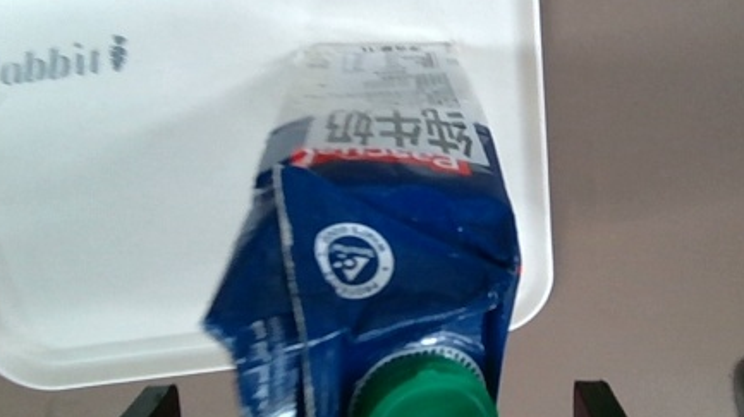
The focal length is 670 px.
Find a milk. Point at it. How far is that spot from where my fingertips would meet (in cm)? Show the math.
Where the fingertips would meet: at (378, 393), depth ~ 16.4 cm
Milk: at (377, 338), depth ~ 13.5 cm
Forward = object depth - fingertip depth = 13.5 - 16.4 = -2.9 cm
Right of the fingertips ~ 0.2 cm
Down from the fingertips ~ -2.2 cm
Total distance = sqrt(forward**2 + right**2 + down**2) = sqrt((-2.9)**2 + 0.2**2 + (-2.2)**2) = 3.6 cm
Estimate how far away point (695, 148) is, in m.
0.330
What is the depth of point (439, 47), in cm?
29.3
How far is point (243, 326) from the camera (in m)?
0.136
